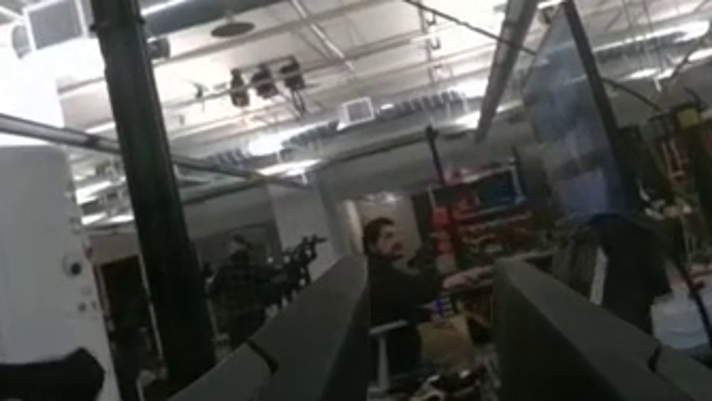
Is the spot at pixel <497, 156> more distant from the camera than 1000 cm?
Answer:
no
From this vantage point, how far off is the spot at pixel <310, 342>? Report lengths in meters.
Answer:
0.076 m
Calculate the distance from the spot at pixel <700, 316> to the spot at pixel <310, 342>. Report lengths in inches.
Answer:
45.5 in
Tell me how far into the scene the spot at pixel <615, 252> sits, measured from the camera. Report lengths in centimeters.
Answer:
61.6 cm
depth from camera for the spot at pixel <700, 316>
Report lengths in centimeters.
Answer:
108.2 cm
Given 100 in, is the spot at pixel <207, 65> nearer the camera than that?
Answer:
no
